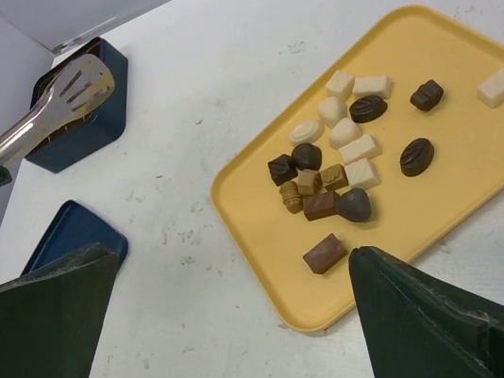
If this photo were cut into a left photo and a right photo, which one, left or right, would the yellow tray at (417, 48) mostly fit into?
right
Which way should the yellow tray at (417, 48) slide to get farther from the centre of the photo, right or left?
right
